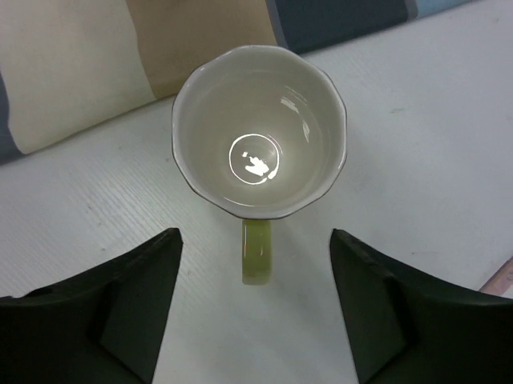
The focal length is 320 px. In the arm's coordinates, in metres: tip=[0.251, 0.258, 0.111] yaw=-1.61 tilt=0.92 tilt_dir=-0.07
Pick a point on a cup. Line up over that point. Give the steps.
Cup: at (248, 168)
Going straight down, the gripper lands at: (253, 234)
Error right in the image ~ -0.001 m
Error up in the image ~ 0.045 m
Image right, in the arm's axes = (cos(yaw), sin(yaw)) = (cos(-1.61), sin(-1.61)) = (-0.039, -0.999)
Image up, in the arm's axes = (-sin(yaw), cos(yaw)) = (0.999, -0.039)
Move = error right * image right + error up * image up = -0.001 * (-0.039, -0.999) + 0.045 * (0.999, -0.039) = (0.045, -0.001) m
Target = tip + move = (0.251, 0.258) + (0.045, -0.001) = (0.296, 0.257) m
Distance to move = sqrt(0.045**2 + (-0.001)**2) = 0.045 m
Lined up already (within 0.02 m)? 0.045 >= 0.02, so no
